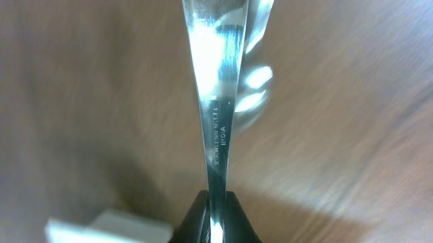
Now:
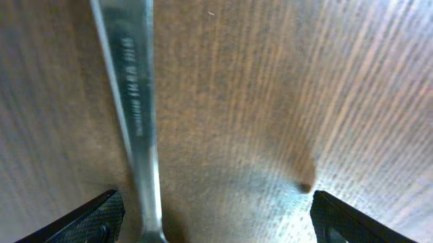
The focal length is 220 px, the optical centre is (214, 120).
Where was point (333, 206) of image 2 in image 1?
on the gripper
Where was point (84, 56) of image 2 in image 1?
out of view
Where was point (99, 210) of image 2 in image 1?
on the gripper
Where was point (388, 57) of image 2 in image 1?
out of view
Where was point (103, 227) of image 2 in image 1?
on the gripper
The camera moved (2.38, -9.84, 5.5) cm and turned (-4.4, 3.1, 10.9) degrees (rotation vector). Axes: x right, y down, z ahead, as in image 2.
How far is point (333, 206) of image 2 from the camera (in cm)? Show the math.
In image 1: it moves with the camera, so can't triangulate
Depth by eye ≈ 7.7 cm
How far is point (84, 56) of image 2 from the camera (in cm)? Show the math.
In image 1: out of view, so can't triangulate
Depth by eye ≈ 7.0 cm
